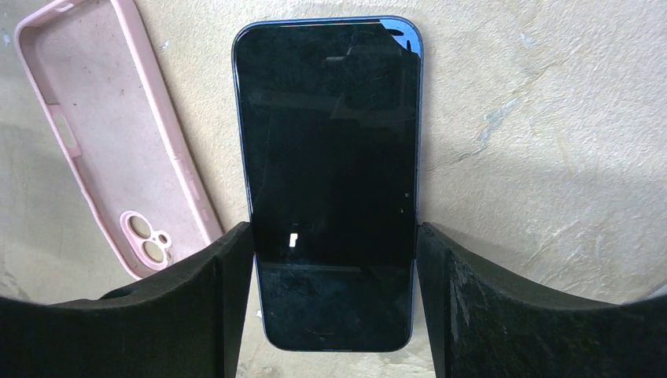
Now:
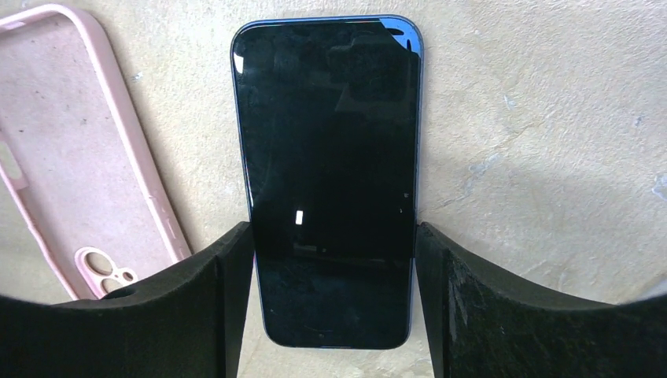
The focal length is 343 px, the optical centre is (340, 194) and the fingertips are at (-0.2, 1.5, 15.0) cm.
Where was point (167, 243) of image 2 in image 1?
[192, 205]
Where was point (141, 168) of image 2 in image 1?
[168, 134]
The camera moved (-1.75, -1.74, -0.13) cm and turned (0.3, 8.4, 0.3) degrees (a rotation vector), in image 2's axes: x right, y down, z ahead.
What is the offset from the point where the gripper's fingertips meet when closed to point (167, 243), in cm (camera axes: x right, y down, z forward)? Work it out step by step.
Match in image 1: (192, 205)
Lens distortion: small
With the camera's turn undone = (192, 205) rotated by (-0.3, -8.4, -0.3) degrees = (128, 209)
Shift in x = 128 − 167 = -39 px
Pixels from centre = 128 − 340 = -212 px
Depth = (focal length × move right − pixels from centre × move ahead) / shift = (343 × (-1.75) − (-212) × (-0.13)) / (-39) = (-600.25 − 27.56) / (-39) = -627.81 / (-39) = 16.1 cm
Right of the camera = (x − centre x) × depth / focal length = (167 − 340) × 16.1 / 343 = -8.1 cm
Down from the camera = (y − centre y) × depth / focal length = (243 − 194) × 16.1 / 343 = 2.3 cm
From the fingertips = (right, down, depth) − fingertips = (-8.1, 2.3, 16.1) − (-0.2, 1.5, 15.0) = (-7.9, 0.8, 1.1) cm
Would the fingertips close on that exact spot? no
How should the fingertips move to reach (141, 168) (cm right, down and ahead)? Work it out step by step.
Match in image 1: (168, 134)
Lens distortion: small
With the camera's turn undone = (168, 134) rotated by (-0.3, -8.4, -0.3) degrees = (99, 132)
Shift in x = 99 − 141 = -42 px
Pixels from centre = 99 − 340 = -241 px
Depth = (focal length × move right − pixels from centre × move ahead) / shift = (343 × (-1.75) − (-241) × (-0.13)) / (-42) = (-600.25 − 31.33) / (-42) = -631.58 / (-42) = 15.0 cm
Right of the camera = (x − centre x) × depth / focal length = (141 − 340) × 15.0 / 343 = -8.7 cm
Down from the camera = (y − centre y) × depth / focal length = (168 − 194) × 15.0 / 343 = -1.1 cm
From the fingertips = (right, down, depth) − fingertips = (-8.7, -1.1, 15.0) − (-0.2, 1.5, 15.0) = (-8.5, -2.6, 0.0) cm
Would the fingertips close on that exact spot? no
